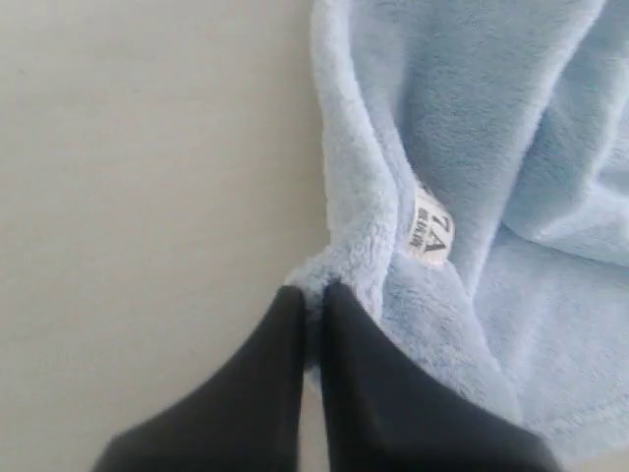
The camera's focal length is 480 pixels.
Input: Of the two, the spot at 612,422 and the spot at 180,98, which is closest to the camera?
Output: Between the spot at 612,422 and the spot at 180,98, the lens is nearest to the spot at 180,98.
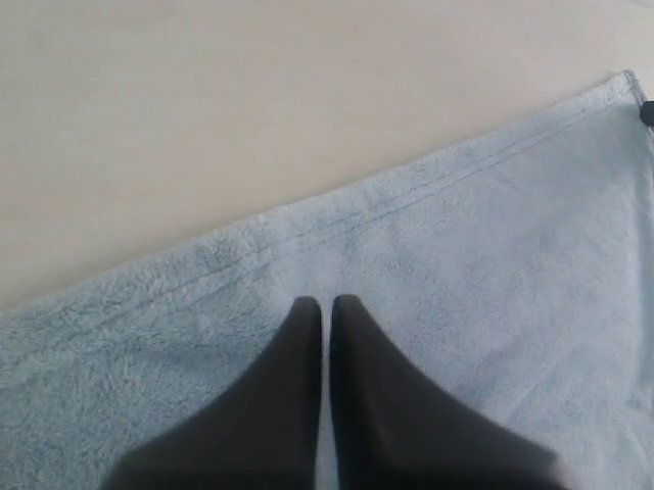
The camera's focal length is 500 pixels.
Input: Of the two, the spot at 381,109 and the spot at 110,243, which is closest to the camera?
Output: Between the spot at 381,109 and the spot at 110,243, the lens is nearest to the spot at 110,243.
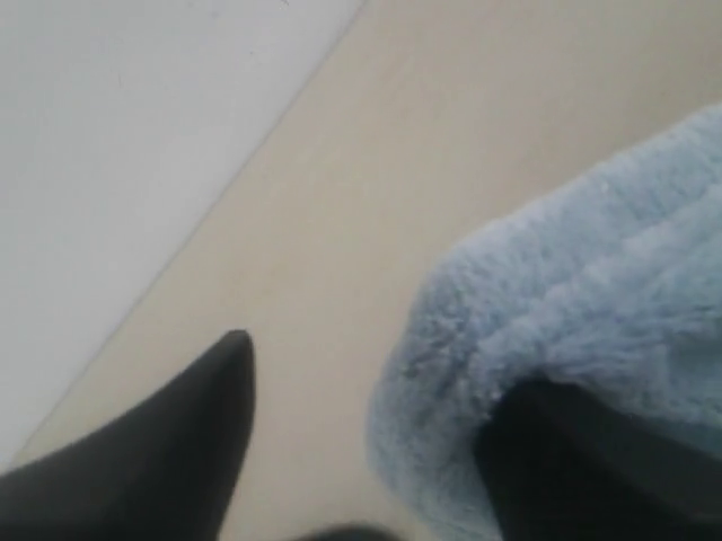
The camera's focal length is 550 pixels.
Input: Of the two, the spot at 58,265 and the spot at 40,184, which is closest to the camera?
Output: Between the spot at 58,265 and the spot at 40,184, the lens is nearest to the spot at 40,184.
